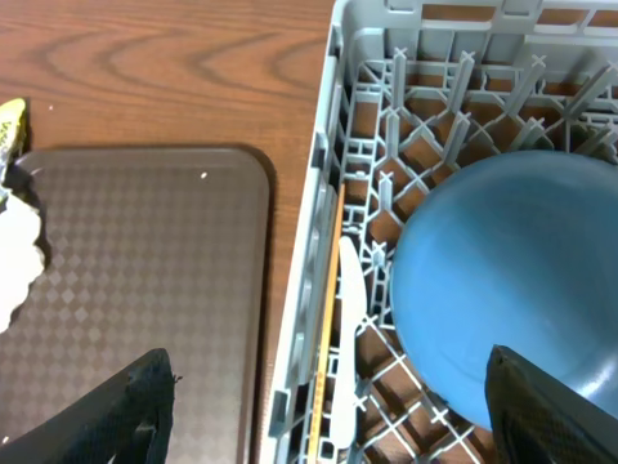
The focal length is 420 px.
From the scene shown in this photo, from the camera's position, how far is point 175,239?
16.60 inches

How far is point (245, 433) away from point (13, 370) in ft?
0.789

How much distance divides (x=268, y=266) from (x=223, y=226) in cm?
6.1

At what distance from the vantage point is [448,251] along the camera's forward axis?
0.269 meters

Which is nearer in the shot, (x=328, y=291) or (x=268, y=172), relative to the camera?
(x=328, y=291)

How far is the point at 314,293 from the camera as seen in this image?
33.7cm

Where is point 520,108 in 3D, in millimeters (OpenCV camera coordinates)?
(192, -111, 365)

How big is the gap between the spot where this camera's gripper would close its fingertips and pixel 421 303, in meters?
0.198

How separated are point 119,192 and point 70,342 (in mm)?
154

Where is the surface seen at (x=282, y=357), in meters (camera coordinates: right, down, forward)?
(-0.017, 0.084, 0.281)

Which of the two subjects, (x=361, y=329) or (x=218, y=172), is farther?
(x=218, y=172)

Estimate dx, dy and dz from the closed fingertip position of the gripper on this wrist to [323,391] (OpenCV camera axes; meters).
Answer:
(0.008, 0.098, 0.254)

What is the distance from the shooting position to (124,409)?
81mm

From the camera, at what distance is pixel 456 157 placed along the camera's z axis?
0.363 m

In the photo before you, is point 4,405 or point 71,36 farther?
point 71,36

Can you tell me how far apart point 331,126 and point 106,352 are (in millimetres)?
299

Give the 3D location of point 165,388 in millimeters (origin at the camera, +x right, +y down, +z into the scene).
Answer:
(-34, 37, 100)

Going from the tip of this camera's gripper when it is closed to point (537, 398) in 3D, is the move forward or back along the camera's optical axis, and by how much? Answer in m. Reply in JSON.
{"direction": "back", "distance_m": 0.019}

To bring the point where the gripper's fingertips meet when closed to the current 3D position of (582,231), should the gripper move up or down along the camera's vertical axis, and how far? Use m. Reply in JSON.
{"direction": "up", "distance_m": 0.035}

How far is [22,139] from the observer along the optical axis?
1.564ft

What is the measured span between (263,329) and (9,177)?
0.316m

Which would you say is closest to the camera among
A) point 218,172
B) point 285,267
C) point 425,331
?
point 425,331

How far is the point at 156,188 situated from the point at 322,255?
20.1 cm

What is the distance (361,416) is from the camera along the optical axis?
354 millimetres

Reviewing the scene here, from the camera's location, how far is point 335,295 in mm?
368

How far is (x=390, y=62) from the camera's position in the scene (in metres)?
0.410

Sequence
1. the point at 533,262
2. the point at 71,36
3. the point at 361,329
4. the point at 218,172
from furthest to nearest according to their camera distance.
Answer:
the point at 71,36
the point at 218,172
the point at 361,329
the point at 533,262
